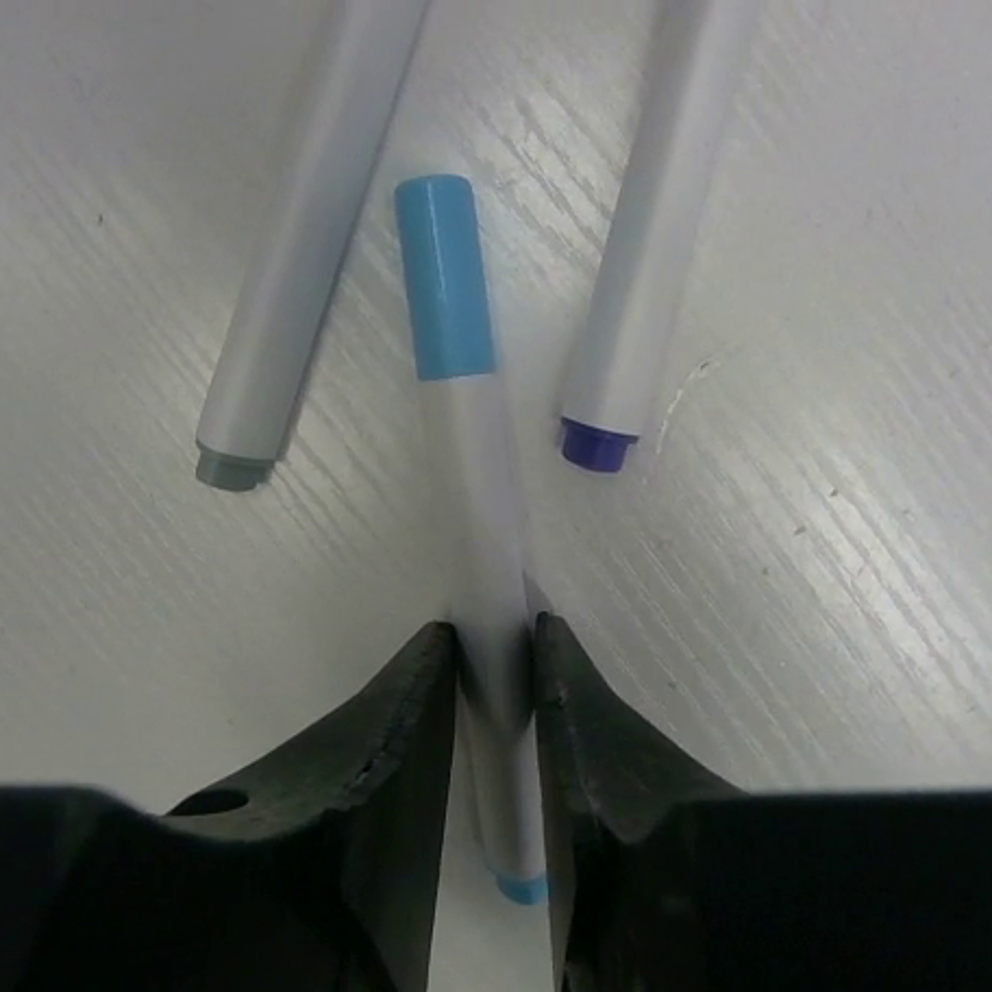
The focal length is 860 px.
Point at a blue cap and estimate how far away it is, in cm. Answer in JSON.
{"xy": [436, 207], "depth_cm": 12.8}
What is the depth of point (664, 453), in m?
0.14
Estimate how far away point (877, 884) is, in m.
0.03
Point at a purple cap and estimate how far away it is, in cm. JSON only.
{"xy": [590, 447], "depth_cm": 13.9}
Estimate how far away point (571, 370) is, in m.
0.14
